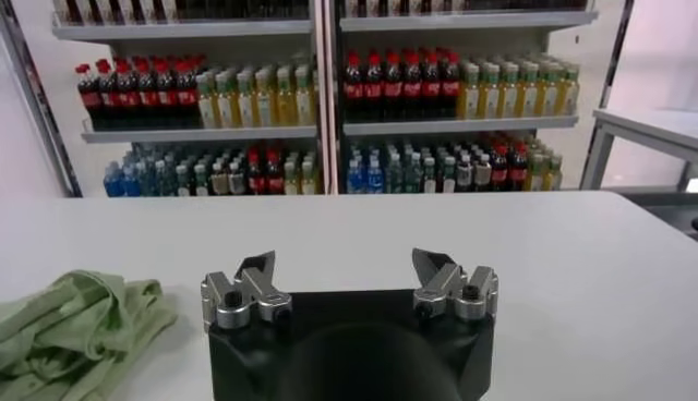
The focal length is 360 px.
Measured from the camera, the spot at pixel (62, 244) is 0.4 m away.
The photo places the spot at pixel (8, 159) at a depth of 1.9 m.
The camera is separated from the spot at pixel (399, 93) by 1.3 m.
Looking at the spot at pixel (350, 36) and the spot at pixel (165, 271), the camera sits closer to the spot at pixel (165, 271).
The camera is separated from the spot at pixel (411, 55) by 1.3 m.
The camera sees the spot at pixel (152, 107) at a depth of 1.3 m.
